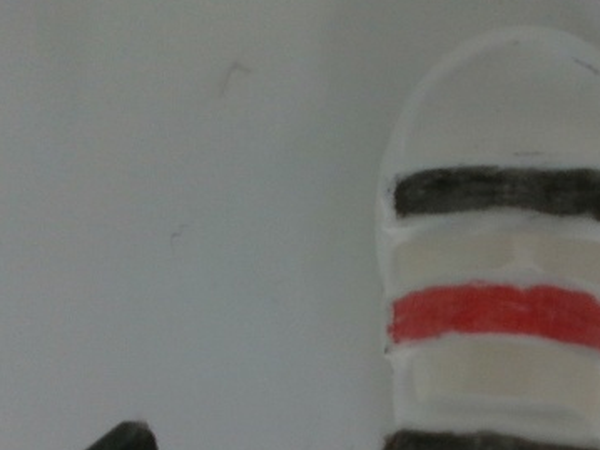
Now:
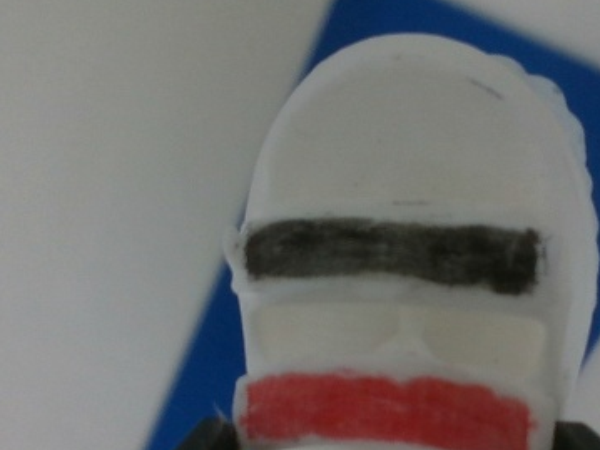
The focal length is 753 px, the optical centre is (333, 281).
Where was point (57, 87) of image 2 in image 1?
out of view
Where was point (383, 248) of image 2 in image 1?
moved
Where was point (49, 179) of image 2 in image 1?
out of view
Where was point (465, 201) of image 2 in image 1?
moved
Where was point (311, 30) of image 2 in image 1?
out of view
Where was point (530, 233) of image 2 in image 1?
moved
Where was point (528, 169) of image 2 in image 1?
moved
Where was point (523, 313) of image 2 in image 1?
moved
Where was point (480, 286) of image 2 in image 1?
moved
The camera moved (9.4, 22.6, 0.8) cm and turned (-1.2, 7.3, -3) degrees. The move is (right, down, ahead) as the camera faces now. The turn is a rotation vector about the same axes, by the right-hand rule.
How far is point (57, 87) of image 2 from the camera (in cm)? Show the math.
In image 1: out of view, so can't triangulate
Depth by eye ≈ 19.8 cm
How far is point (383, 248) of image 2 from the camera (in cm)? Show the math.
In image 1: it moved, so can't triangulate
Depth by eye ≈ 9.7 cm
